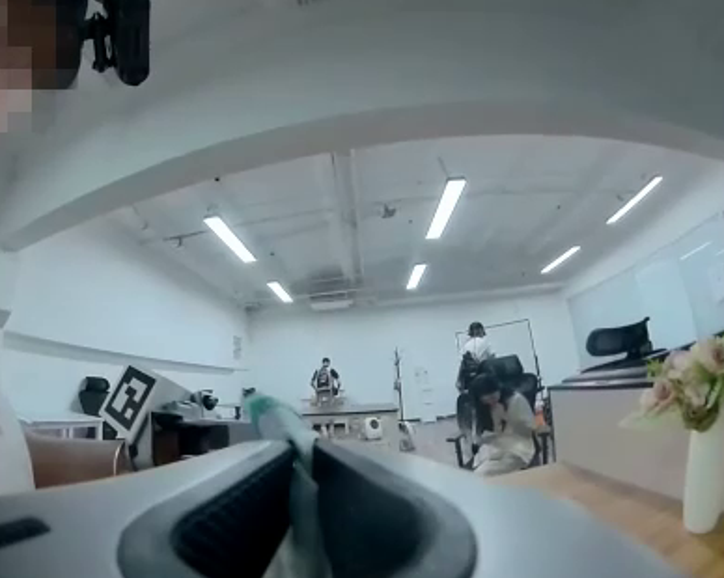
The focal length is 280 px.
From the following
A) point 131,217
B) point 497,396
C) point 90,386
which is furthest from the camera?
point 131,217

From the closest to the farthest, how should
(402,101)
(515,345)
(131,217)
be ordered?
(402,101) → (131,217) → (515,345)

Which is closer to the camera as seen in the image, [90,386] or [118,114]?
[118,114]

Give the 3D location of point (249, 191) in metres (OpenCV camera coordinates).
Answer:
(-1.346, -1.223, 3.146)

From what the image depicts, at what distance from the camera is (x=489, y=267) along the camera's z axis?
5919 millimetres

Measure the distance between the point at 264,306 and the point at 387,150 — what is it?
4219 mm

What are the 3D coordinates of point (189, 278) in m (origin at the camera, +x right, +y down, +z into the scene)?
(-2.962, -0.198, 4.252)

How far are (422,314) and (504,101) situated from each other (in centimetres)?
485.0

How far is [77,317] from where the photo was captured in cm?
205.3

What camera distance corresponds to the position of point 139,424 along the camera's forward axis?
16.9 cm

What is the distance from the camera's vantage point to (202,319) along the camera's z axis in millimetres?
4543

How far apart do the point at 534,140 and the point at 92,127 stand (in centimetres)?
434.7

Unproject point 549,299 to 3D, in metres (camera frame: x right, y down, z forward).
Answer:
(3.974, 0.190, 5.611)

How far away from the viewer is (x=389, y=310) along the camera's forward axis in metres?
5.778

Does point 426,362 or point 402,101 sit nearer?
point 402,101

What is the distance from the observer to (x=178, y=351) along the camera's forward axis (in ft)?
12.505

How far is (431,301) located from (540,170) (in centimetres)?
311.0

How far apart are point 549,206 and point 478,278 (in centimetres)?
205.0

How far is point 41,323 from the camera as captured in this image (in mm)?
1609

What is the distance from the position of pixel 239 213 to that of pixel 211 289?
219.7 centimetres

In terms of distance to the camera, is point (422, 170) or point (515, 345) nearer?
point (422, 170)

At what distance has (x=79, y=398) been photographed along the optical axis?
195.4 centimetres

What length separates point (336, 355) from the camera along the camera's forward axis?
5567mm
